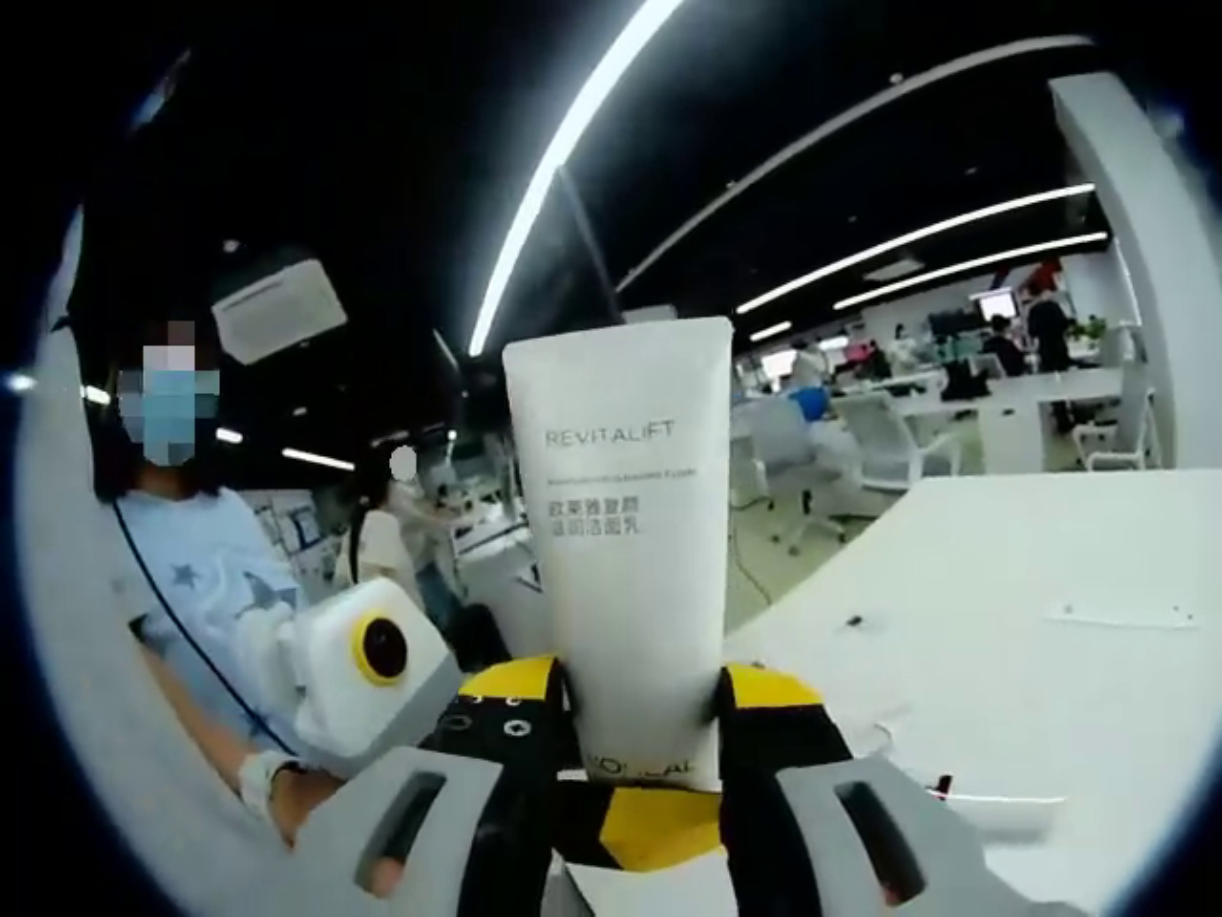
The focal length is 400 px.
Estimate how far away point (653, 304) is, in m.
4.830
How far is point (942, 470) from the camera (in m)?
1.579
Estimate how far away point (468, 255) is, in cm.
244.7
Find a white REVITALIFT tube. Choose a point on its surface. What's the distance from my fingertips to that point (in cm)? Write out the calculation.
Where the fingertips would meet: pixel (670, 643), depth ≈ 12.8 cm
White REVITALIFT tube: pixel (621, 516), depth ≈ 8.6 cm
Forward = object depth - fingertip depth = 8.6 - 12.8 = -4.2 cm
Right of the fingertips ≈ -1.4 cm
Down from the fingertips ≈ -4.7 cm
Distance = √(forward² + right² + down²) = √((-4.2)² + (-1.4)² + (-4.7)²) = 6.5 cm
